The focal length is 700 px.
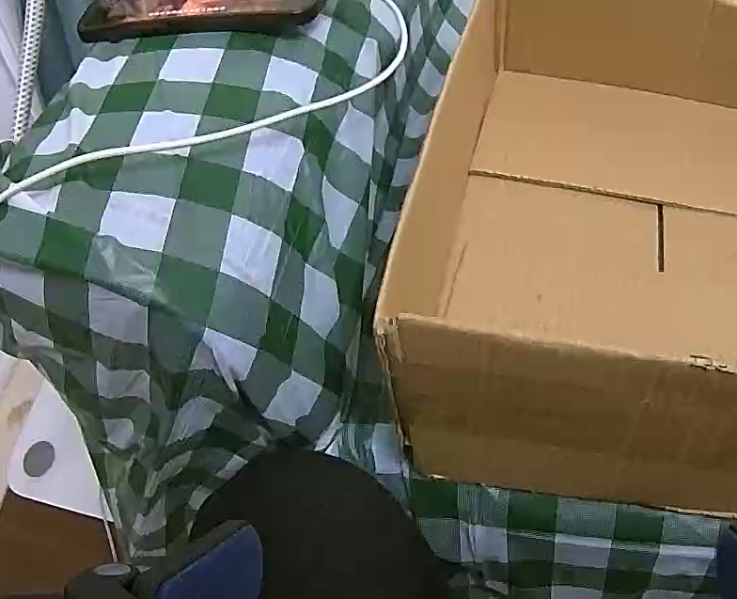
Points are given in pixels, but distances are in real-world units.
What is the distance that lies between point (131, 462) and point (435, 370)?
21.1 centimetres

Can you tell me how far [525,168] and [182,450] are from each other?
0.950 ft

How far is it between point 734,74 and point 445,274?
0.959ft

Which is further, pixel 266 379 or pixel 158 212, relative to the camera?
pixel 266 379

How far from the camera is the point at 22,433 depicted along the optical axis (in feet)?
3.141

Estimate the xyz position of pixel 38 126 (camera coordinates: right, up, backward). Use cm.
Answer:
(-19.0, 9.9, -35.7)

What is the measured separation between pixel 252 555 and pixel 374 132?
36.8 centimetres

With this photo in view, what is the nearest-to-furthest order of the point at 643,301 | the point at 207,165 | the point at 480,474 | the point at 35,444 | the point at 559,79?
1. the point at 207,165
2. the point at 480,474
3. the point at 643,301
4. the point at 559,79
5. the point at 35,444

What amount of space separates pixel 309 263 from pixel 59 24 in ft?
2.190

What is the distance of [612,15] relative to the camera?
47.6 centimetres

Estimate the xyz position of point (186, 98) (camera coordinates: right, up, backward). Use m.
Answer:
(-0.099, 0.107, -0.356)

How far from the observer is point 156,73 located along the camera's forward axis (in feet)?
1.207

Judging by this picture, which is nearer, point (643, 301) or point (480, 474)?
point (480, 474)

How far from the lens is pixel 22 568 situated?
83.2cm

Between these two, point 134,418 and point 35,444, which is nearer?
point 134,418

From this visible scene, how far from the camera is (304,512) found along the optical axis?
33.2cm

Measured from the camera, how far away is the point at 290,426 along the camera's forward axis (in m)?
0.375

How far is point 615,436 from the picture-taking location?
1.000 feet

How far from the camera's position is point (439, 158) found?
0.379 metres

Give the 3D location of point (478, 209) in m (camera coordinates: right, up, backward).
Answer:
(0.071, 0.060, -0.453)

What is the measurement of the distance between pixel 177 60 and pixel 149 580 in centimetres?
33.6

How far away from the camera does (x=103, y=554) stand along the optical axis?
0.836 m

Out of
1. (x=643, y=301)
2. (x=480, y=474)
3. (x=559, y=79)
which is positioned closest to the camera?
(x=480, y=474)
